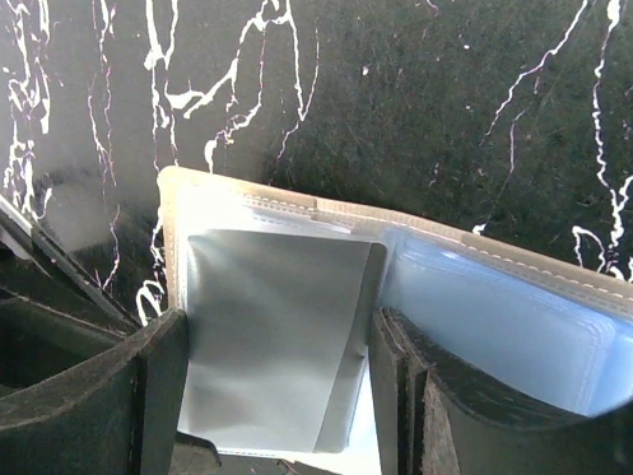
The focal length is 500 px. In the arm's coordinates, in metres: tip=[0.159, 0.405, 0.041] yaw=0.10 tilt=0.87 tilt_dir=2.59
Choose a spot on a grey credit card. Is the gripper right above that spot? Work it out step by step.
Grey credit card: at (280, 306)
Where the gripper would land: (281, 317)
Gap right in the image ≈ 0.003 m
Gap up in the image ≈ 0.006 m
Image right, in the arm's axes = (cos(yaw), sin(yaw)) = (cos(0.10), sin(0.10)) = (0.995, 0.100)
Image up, in the arm's axes = (-sin(yaw), cos(yaw)) = (-0.100, 0.995)
Move = gap right × image right + gap up × image up = 0.003 × (0.995, 0.100) + 0.006 × (-0.100, 0.995) = (0.002, 0.006) m
Target = tip + move = (0.159, 0.405) + (0.002, 0.006) = (0.161, 0.411) m
Length of the move = √(0.002² + 0.006²) = 0.006 m
Lined up (within 0.02 m)? 0.006 < 0.02, so yes
